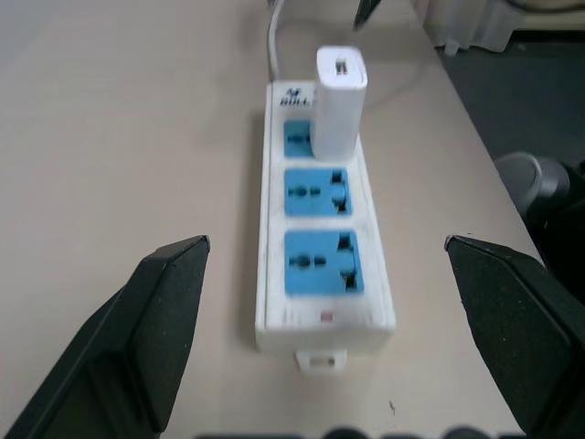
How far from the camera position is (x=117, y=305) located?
0.218ft

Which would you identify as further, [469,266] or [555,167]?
[555,167]

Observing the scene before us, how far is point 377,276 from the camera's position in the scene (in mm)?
150

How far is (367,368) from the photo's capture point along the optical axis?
0.162 meters

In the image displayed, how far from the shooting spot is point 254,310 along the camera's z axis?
17.8 cm

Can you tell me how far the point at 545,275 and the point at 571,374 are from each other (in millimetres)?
20

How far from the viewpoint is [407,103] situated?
0.926ft

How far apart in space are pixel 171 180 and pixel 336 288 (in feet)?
0.456

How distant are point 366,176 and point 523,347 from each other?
12.4 centimetres

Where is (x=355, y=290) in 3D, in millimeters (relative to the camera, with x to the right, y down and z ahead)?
(26, 28, 147)

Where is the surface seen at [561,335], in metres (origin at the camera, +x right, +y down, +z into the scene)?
(0.046, 0.019, 0.061)

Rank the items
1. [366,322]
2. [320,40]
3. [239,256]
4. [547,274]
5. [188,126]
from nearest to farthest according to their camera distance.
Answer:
[547,274] < [366,322] < [239,256] < [188,126] < [320,40]

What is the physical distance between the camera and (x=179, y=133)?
259mm

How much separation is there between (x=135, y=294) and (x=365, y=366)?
0.406 ft

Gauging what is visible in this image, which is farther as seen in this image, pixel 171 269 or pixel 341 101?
pixel 341 101

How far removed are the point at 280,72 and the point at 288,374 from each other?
0.244 metres

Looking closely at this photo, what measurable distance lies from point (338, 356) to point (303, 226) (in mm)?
62

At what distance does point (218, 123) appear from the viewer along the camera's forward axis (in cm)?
26.6

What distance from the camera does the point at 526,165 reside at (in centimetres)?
37.9

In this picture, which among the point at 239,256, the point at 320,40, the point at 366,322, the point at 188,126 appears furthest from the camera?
the point at 320,40

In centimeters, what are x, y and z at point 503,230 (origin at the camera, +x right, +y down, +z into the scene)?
(12.3, 0.5, 20.7)

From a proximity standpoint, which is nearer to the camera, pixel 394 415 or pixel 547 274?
pixel 547 274

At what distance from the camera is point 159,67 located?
31.1 centimetres
